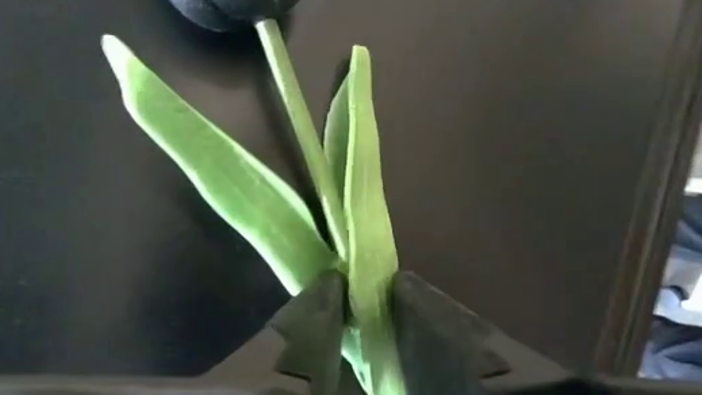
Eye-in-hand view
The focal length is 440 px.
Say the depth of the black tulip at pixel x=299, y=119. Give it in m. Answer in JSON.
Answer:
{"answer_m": 0.100}
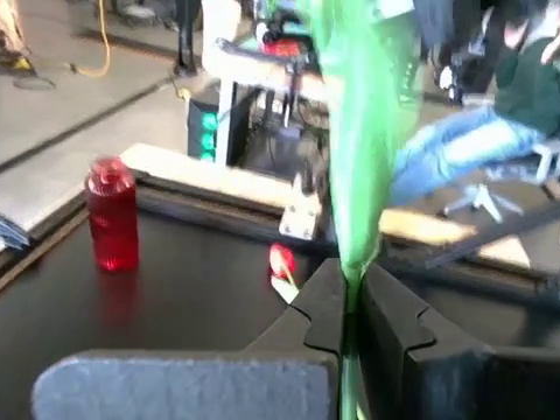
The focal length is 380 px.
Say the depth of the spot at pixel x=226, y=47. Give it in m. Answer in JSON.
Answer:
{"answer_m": 1.540}
